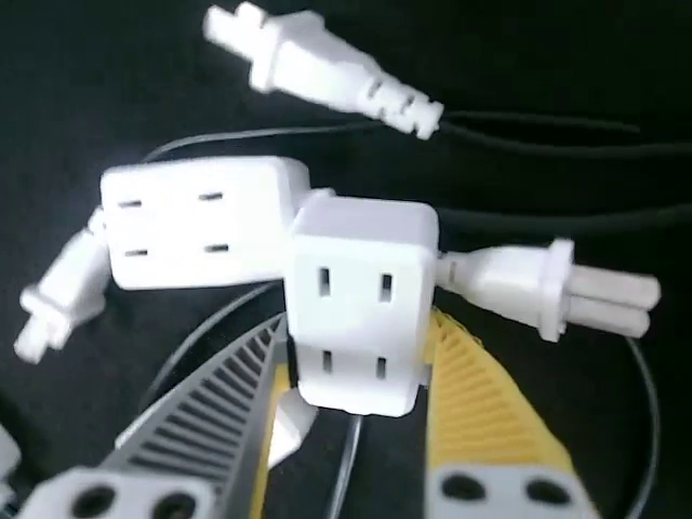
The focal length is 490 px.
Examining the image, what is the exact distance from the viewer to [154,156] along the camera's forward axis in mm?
134

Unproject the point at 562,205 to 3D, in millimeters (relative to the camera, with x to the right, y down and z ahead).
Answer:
(52, -11, 113)

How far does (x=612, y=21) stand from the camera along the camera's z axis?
104 millimetres

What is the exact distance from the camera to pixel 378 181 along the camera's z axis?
0.397ft

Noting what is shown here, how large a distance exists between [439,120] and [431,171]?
0.038 feet

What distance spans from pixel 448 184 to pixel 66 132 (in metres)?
0.106

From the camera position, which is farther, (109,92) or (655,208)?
(109,92)

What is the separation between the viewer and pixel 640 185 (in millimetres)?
108

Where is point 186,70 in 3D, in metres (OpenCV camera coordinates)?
(-0.038, -0.047, 0.127)

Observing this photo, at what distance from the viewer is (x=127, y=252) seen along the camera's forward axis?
0.392 ft

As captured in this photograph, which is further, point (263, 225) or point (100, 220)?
point (100, 220)

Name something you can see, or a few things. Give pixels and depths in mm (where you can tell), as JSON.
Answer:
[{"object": "loose plug", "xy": [325, 65], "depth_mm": 105}, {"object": "flat outlet block", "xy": [196, 222], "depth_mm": 113}, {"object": "outlet cube", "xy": [362, 281]}]

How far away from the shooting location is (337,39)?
11.8cm

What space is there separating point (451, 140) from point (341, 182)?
2.8cm

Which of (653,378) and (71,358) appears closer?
(653,378)

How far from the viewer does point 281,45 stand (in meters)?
0.107

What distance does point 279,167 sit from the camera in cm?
10.7

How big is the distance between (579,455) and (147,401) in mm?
120
